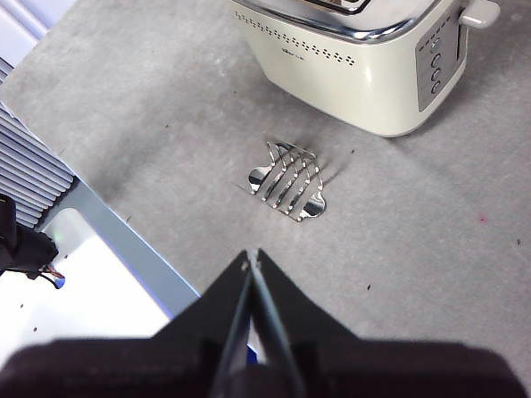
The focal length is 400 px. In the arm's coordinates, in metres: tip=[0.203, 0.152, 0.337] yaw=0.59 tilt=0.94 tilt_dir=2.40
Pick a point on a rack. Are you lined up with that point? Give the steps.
Rack: at (289, 180)
Where the gripper would land, going straight down: (357, 376)
Gap right in the image ≈ -0.053 m
Gap up in the image ≈ 0.221 m
Image right, in the arm's axes = (cos(yaw), sin(yaw)) = (cos(0.59), sin(0.59)) = (0.831, 0.556)
Image up, in the arm's axes = (-sin(yaw), cos(yaw)) = (-0.556, 0.831)
Move = gap right × image right + gap up × image up = -0.053 × (0.831, 0.556) + 0.221 × (-0.556, 0.831) = (-0.167, 0.154) m
New position = tip + move = (0.203, 0.152) + (-0.167, 0.154) = (0.036, 0.306) m
Distance to move = √((-0.167)² + 0.154²) = 0.227 m
Lined up (within 0.02 m)? 0.227 ≥ 0.02, so no
